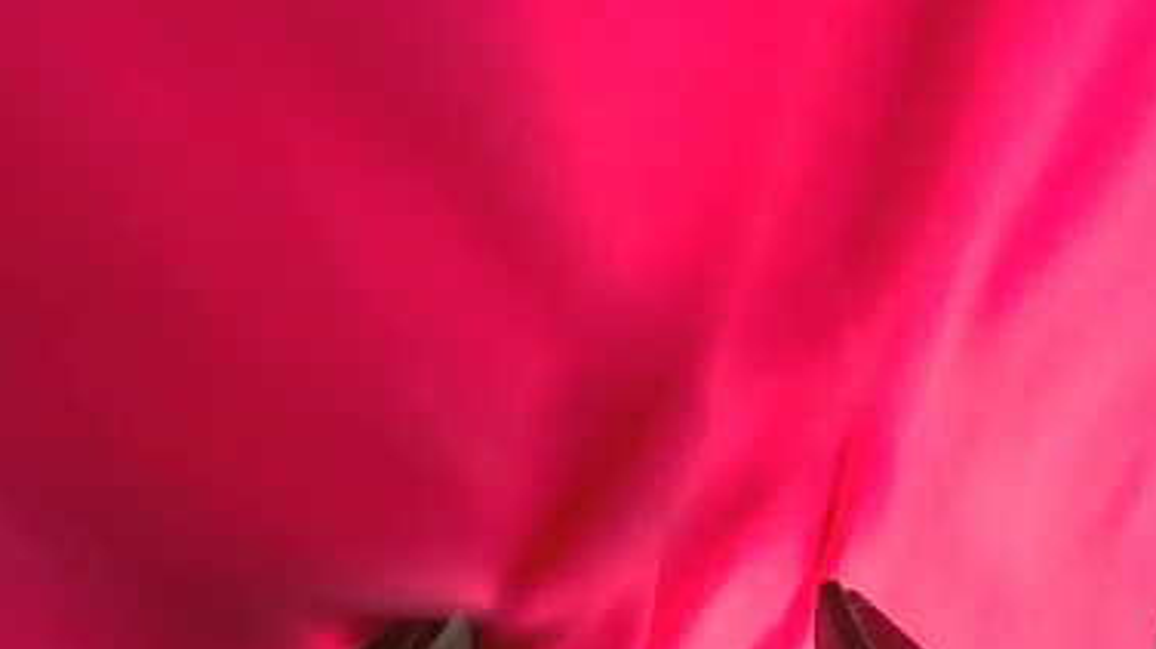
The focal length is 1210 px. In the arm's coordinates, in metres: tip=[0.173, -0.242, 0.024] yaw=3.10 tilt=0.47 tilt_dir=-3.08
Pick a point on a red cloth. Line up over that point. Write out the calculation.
Red cloth: pixel (272, 186)
Where the gripper would land: (605, 571)
Error right in the picture ≈ -0.027 m
Error up in the picture ≈ 0.064 m
Picture right, in the arm's axes = (cos(yaw), sin(yaw)) = (cos(3.10), sin(3.10)) = (-0.999, 0.042)
Picture up, in the arm's axes = (-sin(yaw), cos(yaw)) = (-0.042, -0.999)
Move = error right * picture right + error up * picture up = -0.027 * (-0.999, 0.042) + 0.064 * (-0.042, -0.999) = (0.024, -0.065) m
Goal = tip + move = (0.173, -0.242) + (0.024, -0.065) = (0.197, -0.307) m
Distance to move = sqrt(0.024^2 + (-0.065)^2) = 0.069 m
Lined up to begin with (within 0.02 m)? 0.069 >= 0.02, so no
